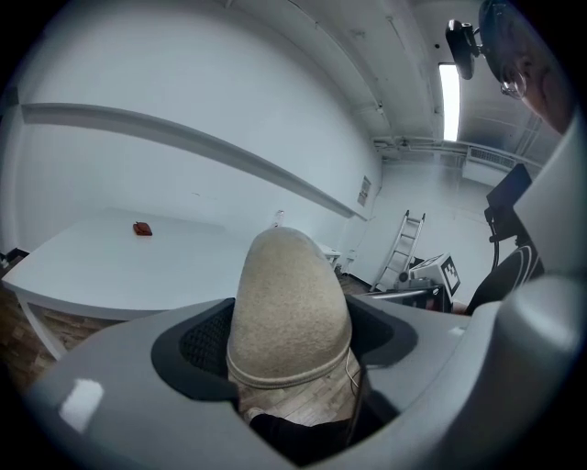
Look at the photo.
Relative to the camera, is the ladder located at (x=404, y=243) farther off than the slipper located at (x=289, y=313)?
Yes.

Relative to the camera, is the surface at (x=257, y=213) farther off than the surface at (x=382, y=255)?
No.

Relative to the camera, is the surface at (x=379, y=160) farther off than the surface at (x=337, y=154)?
Yes.

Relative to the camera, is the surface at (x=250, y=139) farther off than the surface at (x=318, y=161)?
No.

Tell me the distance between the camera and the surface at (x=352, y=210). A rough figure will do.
Close to 2.3 m.

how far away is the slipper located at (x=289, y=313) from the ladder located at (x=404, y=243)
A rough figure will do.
Around 3.1 m.

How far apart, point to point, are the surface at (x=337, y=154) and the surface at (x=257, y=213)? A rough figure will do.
About 1.3 m, straight-line.

